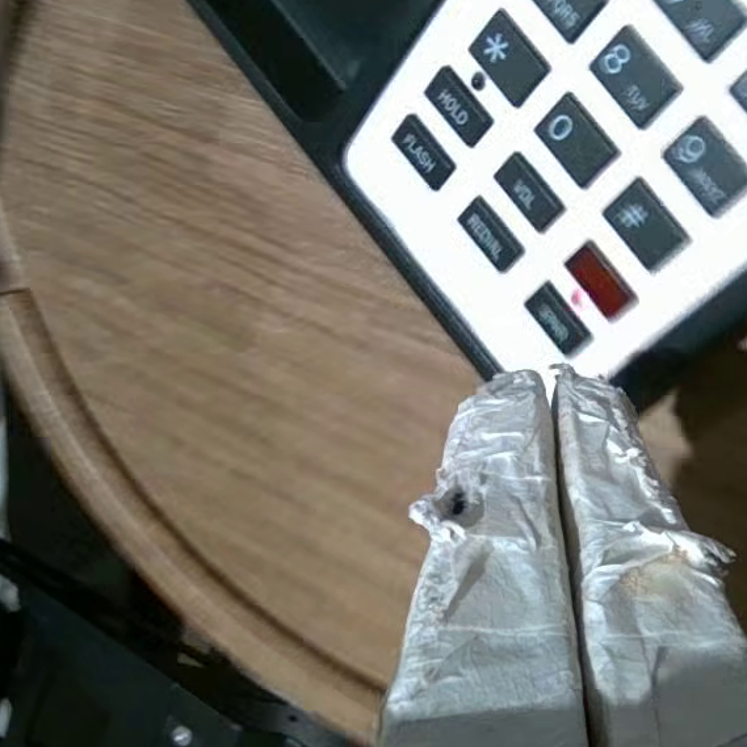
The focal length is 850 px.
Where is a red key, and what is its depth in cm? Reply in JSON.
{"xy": [599, 278], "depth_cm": 15.1}
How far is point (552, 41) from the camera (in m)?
0.139
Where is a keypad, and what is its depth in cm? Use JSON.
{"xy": [628, 147], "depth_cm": 13.9}
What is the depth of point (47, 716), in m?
0.519
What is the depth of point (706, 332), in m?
0.143
